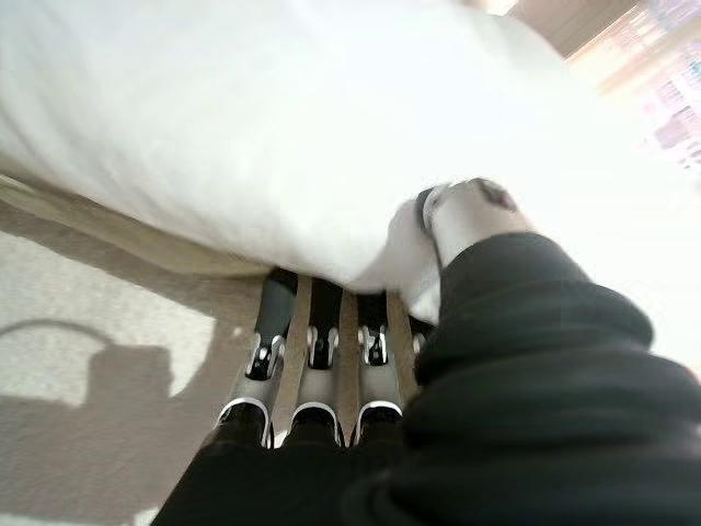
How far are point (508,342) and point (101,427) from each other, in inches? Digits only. 5.9
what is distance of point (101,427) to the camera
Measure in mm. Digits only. 128
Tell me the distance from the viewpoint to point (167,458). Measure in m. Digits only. 0.127
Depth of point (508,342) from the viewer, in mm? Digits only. 48
